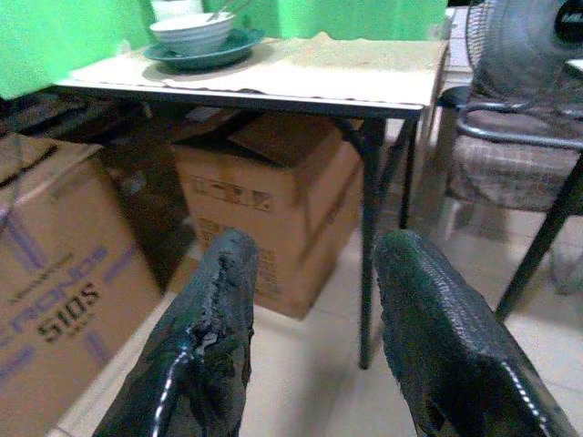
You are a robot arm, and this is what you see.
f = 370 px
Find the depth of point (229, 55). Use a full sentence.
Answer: In this image, the depth of point (229, 55) is roughly 63.9 centimeters.
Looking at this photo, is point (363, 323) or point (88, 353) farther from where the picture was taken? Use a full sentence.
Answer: Of point (363, 323) and point (88, 353), the one farther from the camera is point (88, 353).
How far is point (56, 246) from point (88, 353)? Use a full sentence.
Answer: In the real scene, point (56, 246) and point (88, 353) are separated by 31.3 centimeters, point to point.
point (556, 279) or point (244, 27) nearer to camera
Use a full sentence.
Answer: Between point (556, 279) and point (244, 27), the one that comes first in depth is point (244, 27).
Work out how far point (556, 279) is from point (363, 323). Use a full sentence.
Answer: The actual distance between point (556, 279) and point (363, 323) is close to 62.8 centimeters.
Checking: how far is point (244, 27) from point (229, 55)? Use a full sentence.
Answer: The Euclidean distance from point (244, 27) to point (229, 55) measures 24.0 centimeters.
